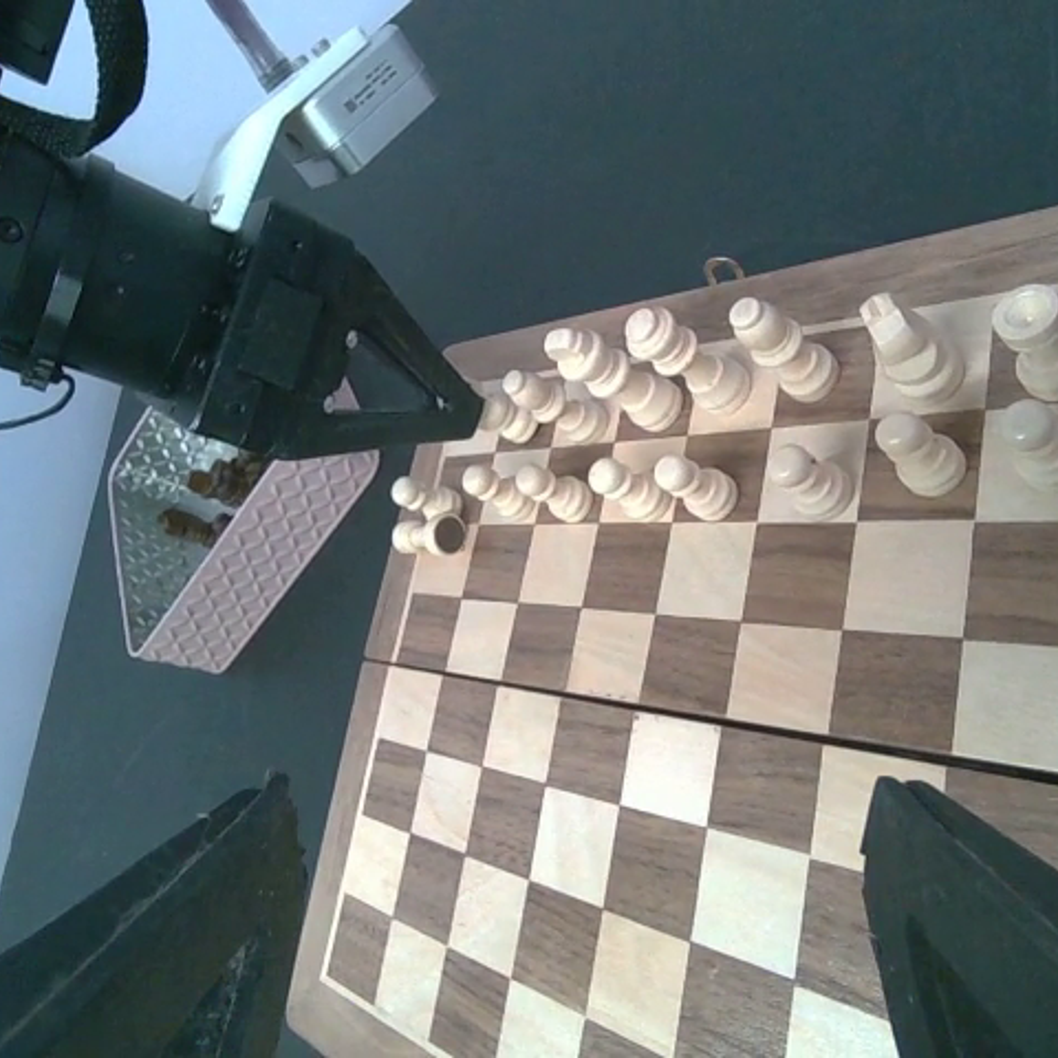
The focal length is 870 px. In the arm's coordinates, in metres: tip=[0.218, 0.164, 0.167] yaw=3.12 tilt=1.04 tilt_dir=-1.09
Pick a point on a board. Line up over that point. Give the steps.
Board: at (558, 871)
Going straight down, the gripper lands at: (970, 865)
Gap right in the image ≈ -0.122 m
Gap up in the image ≈ 0.001 m
Image right, in the arm's axes = (cos(yaw), sin(yaw)) = (cos(3.12), sin(3.12)) = (-1.000, 0.022)
Image up, in the arm's axes = (-sin(yaw), cos(yaw)) = (-0.022, -1.000)
Move = gap right · image right + gap up · image up = -0.122 · (-1.000, 0.022) + 0.001 · (-0.022, -1.000) = (0.122, -0.004) m
Goal = tip + move = (0.218, 0.164) + (0.122, -0.004) = (0.340, 0.160) m
Length of the move = √(0.122² + (-0.004)²) = 0.122 m
Lined up before the move (within 0.02 m)? 0.122 ≥ 0.02, so no
